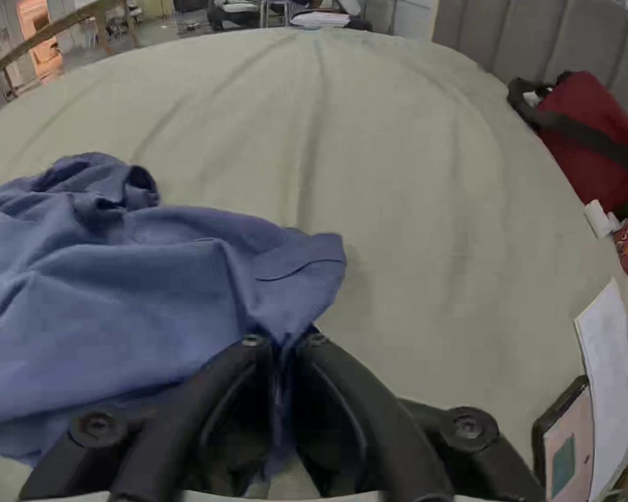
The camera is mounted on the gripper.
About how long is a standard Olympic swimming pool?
A standard Olympic swimming pool is 50 metres long.
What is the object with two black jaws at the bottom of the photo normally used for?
It is a gripper, used for grasping and holding objects.
How far is the surface at (430, 273) beyond the shirt seen at (78, 293) as seen from the camera? Report lengths in inches.
My estimate is 2.7 inches.
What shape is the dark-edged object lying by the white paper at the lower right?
Rectangular
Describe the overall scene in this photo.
A black gripper is pinching a piece of blue fabric on a wide, pale, cloth-like surface. A red bag with a black strap, some white paper and a few other items sit along the right side. Part of a cluttered room is visible in the background at the top.
